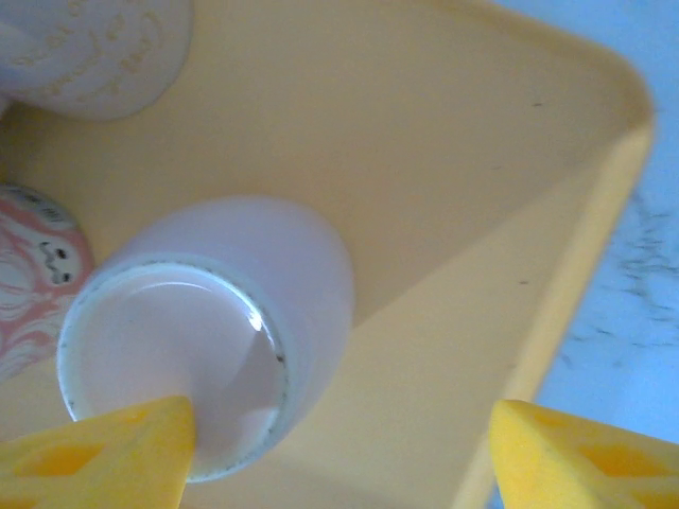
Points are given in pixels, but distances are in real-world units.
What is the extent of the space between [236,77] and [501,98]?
11.4cm

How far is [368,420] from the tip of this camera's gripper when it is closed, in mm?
112

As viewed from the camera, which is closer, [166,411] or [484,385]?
[166,411]

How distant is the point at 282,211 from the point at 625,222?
0.152 meters

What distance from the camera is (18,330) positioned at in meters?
0.149

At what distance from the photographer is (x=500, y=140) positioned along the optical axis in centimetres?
18.0

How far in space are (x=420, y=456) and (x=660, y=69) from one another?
20.3 cm

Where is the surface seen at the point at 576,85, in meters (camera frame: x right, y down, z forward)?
(0.101, -0.074, 0.176)

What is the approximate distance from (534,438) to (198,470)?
0.071 m

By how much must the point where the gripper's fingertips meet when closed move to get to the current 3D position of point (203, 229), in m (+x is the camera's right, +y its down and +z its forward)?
(-0.035, -0.043, 0.011)

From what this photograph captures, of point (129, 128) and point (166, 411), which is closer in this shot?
point (166, 411)

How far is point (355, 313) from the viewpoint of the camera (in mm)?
190

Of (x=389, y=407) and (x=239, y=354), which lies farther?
(x=389, y=407)

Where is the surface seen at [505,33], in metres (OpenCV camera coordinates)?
(0.069, -0.094, 0.173)

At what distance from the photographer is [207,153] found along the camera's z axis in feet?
0.605

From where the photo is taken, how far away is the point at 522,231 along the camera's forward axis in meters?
0.184

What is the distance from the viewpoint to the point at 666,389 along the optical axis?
19.5 centimetres

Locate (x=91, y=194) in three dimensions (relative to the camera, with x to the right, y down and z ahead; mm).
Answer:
(-112, -29, 188)

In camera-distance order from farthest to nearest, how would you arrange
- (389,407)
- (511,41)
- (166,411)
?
(389,407)
(511,41)
(166,411)

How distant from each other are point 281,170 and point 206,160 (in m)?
0.034

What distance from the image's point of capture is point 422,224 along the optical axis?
7.30 inches

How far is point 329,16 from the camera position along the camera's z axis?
0.176 metres

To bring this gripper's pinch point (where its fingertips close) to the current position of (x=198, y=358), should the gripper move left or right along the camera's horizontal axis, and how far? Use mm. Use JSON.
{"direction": "left", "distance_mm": 31}

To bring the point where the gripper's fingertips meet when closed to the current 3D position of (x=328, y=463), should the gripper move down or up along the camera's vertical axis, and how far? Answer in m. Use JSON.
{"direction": "down", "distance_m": 0.063}

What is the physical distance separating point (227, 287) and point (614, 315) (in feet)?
0.604

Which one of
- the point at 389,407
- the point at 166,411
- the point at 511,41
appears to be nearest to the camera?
the point at 166,411

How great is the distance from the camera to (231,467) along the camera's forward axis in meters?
0.093
